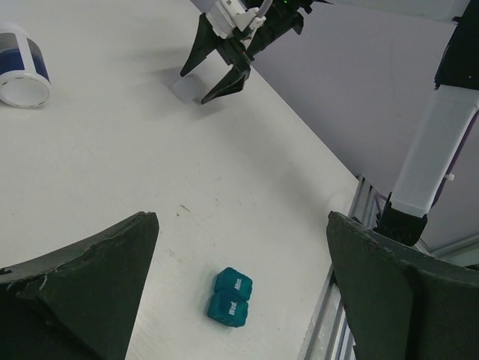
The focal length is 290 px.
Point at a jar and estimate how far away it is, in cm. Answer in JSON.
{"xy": [21, 67], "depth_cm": 29.6}
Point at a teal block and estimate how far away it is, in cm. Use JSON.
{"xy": [231, 297], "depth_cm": 32.4}
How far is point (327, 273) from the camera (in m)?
0.482
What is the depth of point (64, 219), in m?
0.289
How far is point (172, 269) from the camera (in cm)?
32.7
